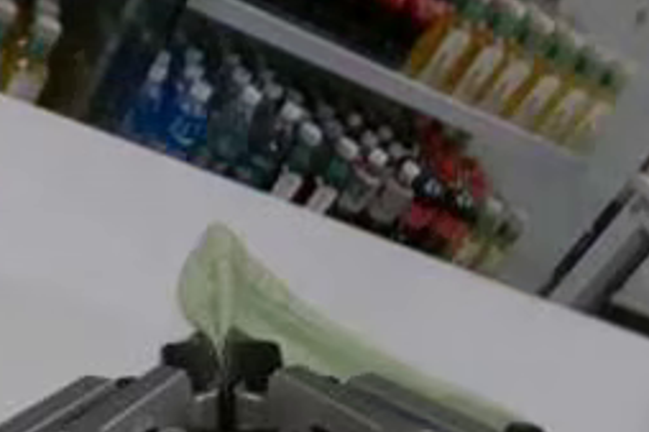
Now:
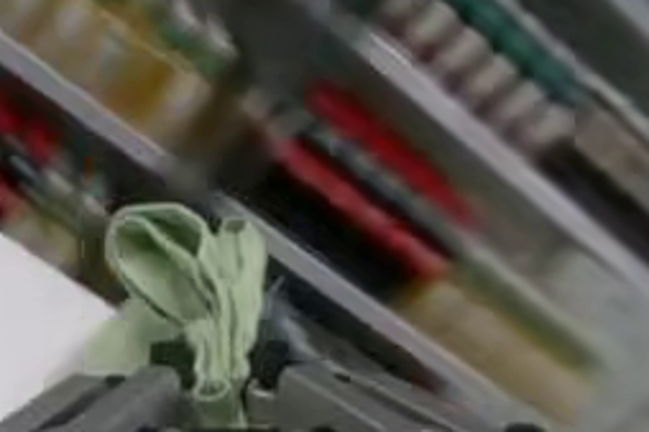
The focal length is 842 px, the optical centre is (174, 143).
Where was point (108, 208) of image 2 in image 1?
[64, 21]
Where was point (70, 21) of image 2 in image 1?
out of view
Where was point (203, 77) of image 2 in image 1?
out of view
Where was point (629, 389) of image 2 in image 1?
out of view
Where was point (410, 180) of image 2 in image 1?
out of view
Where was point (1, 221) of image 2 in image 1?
out of view
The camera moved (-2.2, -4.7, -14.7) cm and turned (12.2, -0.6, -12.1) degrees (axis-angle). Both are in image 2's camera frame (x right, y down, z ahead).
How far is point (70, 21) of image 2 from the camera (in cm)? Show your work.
In image 1: out of view, so can't triangulate
Depth by eye ≈ 130.3 cm
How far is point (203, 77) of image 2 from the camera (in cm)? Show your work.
In image 1: out of view, so can't triangulate
Depth by eye ≈ 136.8 cm
